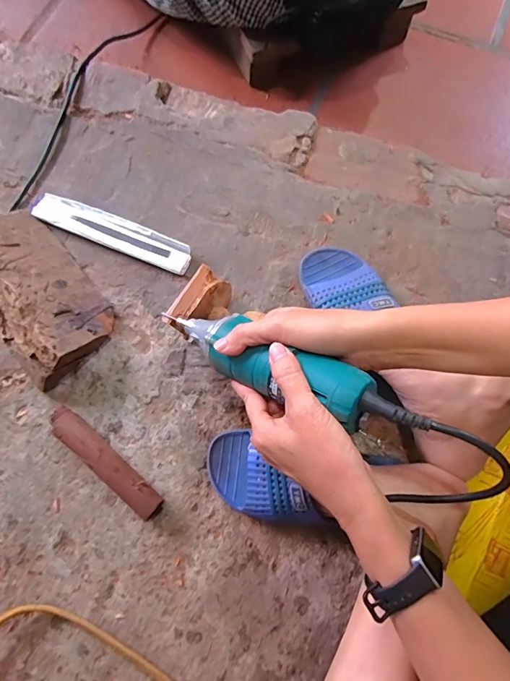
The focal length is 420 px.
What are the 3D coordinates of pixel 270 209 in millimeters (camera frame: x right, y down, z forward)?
(20, -171, 551)

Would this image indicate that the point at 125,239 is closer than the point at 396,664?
No

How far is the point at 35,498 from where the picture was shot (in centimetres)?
45.8

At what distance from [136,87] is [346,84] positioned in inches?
14.58

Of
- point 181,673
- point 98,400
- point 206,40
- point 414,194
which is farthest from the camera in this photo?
point 206,40

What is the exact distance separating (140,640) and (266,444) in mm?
267

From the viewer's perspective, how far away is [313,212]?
21.47 inches

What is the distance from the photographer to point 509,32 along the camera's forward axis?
75.3 cm

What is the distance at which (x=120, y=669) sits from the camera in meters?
0.410

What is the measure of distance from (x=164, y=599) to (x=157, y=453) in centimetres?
14.5

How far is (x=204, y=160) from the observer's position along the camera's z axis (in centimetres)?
56.1

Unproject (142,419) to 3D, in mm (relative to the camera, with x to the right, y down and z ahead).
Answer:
(-129, 91, 486)

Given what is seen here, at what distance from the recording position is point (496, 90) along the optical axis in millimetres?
732

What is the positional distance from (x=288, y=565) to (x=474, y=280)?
1.308ft

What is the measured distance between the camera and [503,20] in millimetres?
795

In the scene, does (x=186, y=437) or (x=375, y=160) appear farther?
(x=375, y=160)

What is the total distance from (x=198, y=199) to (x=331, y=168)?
0.597ft

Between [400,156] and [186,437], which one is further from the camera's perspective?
[400,156]

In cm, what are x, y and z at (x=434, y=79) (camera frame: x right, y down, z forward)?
(30.9, -44.8, 72.8)

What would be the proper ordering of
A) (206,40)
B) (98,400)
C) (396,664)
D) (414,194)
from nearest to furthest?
(396,664) → (98,400) → (414,194) → (206,40)

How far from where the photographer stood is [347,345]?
0.326 meters

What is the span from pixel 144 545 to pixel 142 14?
84.7 cm

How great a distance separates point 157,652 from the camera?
413 mm
